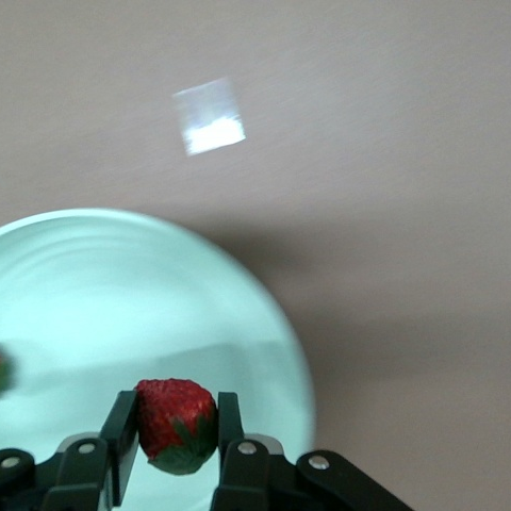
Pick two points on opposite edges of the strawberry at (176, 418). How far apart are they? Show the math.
Physical size ~ 3.3 cm
Opposite edges: (174, 379), (181, 475)
Apparent size = sqrt((181 - 174)**2 + (475 - 379)**2) = 96 px
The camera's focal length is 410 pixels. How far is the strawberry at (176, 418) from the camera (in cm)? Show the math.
Distance = focal length * physical size / apparent size = 410 * 3.3 / 96 = 14.1 cm
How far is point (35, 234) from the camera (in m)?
0.191
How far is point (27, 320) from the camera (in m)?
0.213
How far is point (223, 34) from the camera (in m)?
0.188
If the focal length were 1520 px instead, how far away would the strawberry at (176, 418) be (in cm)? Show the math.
Distance = focal length * physical size / apparent size = 1520 * 3.3 / 96 = 52.2 cm
